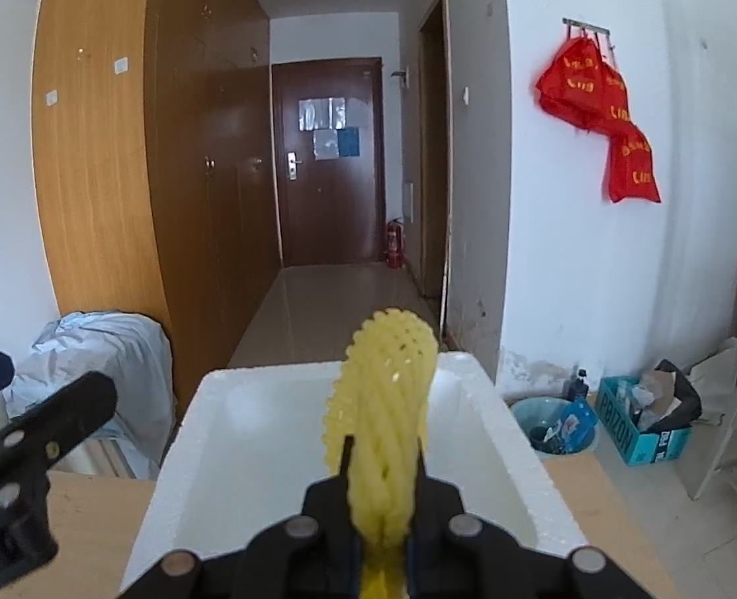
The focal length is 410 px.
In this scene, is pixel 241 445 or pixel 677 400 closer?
pixel 241 445

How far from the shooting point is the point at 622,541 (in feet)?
0.824

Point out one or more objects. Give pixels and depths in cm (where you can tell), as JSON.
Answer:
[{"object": "open white foam box", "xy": [486, 423], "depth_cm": 19.1}, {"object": "yellow foam fruit net", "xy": [384, 423]}]

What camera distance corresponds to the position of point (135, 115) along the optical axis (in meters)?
1.190

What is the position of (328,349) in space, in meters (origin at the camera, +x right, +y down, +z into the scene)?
(-0.228, 0.280, 2.286)

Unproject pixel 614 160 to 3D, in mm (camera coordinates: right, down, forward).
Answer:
(845, -510, 1172)

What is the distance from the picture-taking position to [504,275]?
137.6 centimetres

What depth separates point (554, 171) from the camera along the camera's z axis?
4.032 ft

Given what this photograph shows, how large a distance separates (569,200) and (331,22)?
3.189 metres

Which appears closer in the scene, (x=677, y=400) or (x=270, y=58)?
(x=677, y=400)

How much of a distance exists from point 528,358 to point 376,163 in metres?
2.722

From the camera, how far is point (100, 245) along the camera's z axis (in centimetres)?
133.7

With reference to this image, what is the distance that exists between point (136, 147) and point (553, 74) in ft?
4.695

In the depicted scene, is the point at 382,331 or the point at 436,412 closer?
the point at 382,331

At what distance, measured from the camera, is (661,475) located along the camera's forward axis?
1.130 metres

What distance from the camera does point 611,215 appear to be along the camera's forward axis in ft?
4.205

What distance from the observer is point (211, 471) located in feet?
0.581

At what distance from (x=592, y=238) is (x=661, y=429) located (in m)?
0.772
